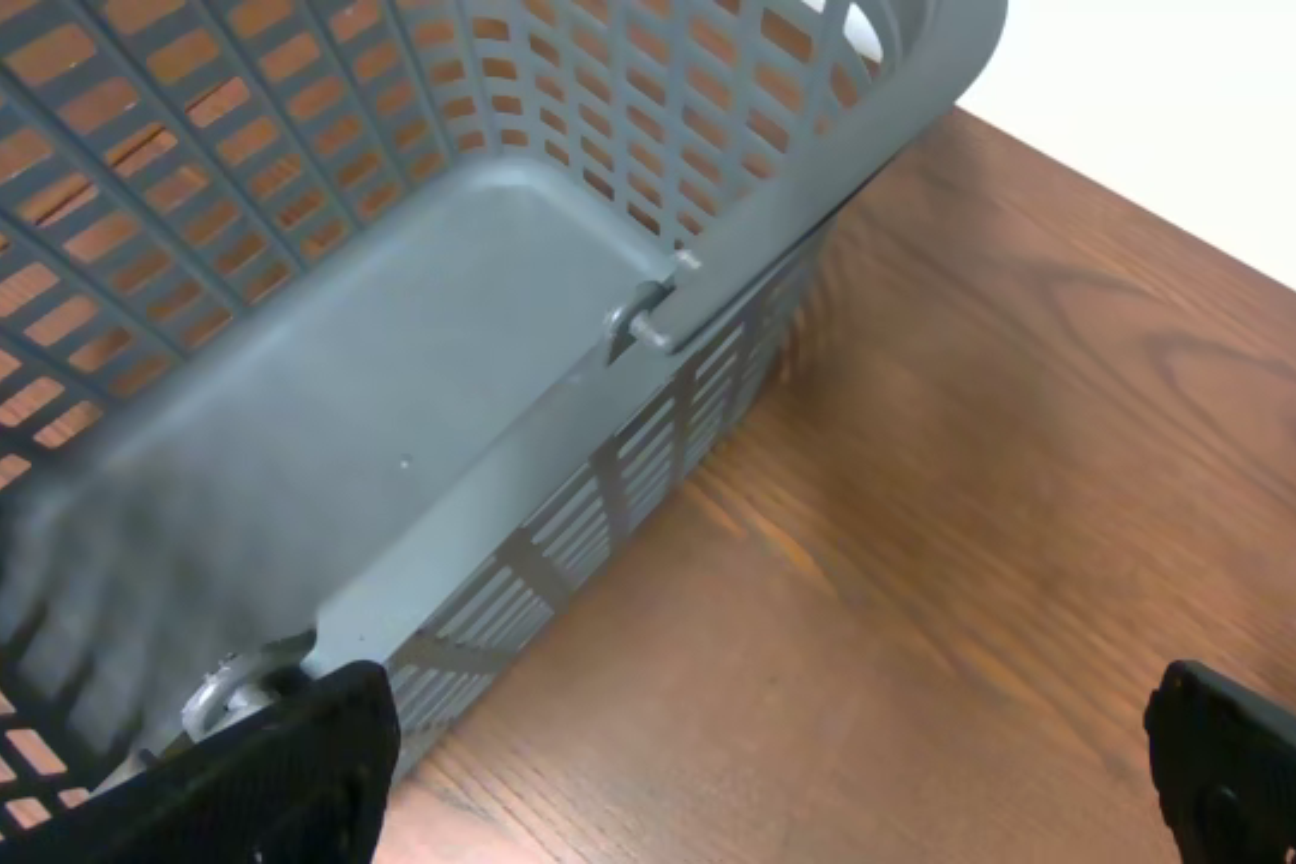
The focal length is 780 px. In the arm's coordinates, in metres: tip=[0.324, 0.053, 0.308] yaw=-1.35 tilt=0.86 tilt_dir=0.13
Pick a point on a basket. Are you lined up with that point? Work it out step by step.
Basket: at (474, 286)
Spot straight below the gripper: (690, 750)
Offset right in the image ≈ -0.136 m
Offset up in the image ≈ 0.244 m
Image right, in the arm's axes = (cos(yaw), sin(yaw)) = (cos(-1.35), sin(-1.35)) = (0.219, -0.976)
Image up, in the arm's axes = (-sin(yaw), cos(yaw)) = (0.976, 0.219)
Move = offset right × image right + offset up × image up = -0.136 × (0.219, -0.976) + 0.244 × (0.976, 0.219) = (0.208, 0.186) m
Goal = tip + move = (0.324, 0.053) + (0.208, 0.186) = (0.532, 0.239) m
Length of the move = √(0.208² + 0.186²) = 0.279 m
Lined up (within 0.02 m)? 0.279 ≥ 0.02, so no
